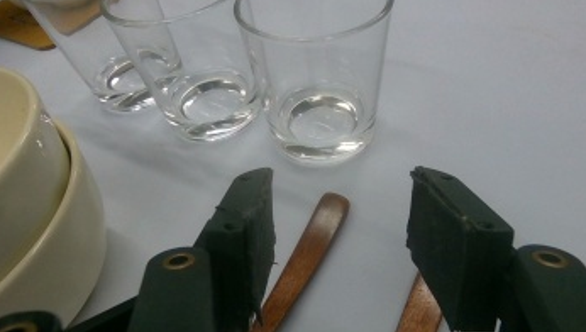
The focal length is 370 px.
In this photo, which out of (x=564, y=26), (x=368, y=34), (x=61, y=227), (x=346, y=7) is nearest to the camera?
(x=61, y=227)

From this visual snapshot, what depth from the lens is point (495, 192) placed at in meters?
0.191

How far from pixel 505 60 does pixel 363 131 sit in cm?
14.2

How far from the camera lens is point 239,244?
0.072 m

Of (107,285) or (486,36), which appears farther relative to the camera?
(486,36)

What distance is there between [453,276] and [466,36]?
0.265 m

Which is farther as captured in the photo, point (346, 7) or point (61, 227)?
point (346, 7)

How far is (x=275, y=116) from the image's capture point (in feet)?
0.641

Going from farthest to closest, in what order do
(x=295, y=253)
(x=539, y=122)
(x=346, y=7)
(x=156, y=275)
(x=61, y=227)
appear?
(x=539, y=122) > (x=346, y=7) > (x=295, y=253) > (x=61, y=227) > (x=156, y=275)

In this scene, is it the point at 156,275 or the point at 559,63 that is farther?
the point at 559,63

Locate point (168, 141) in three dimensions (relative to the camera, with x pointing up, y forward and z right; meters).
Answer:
(0.016, 0.243, -0.081)

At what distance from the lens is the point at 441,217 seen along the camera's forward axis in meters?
0.080

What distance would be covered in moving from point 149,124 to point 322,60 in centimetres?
15.0

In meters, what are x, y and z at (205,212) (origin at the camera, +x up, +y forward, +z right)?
(-0.026, 0.203, -0.047)

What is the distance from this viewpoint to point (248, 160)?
22.5cm

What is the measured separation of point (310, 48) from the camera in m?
0.152

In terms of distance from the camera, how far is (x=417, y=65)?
26.7cm

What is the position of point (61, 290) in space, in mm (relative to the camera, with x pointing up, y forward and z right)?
(-46, 137, -85)

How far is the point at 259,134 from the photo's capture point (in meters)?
0.238

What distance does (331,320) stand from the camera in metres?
0.157

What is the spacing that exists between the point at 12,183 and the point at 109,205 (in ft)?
0.345

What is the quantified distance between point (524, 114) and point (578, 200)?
66 mm

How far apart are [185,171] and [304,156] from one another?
2.86 inches
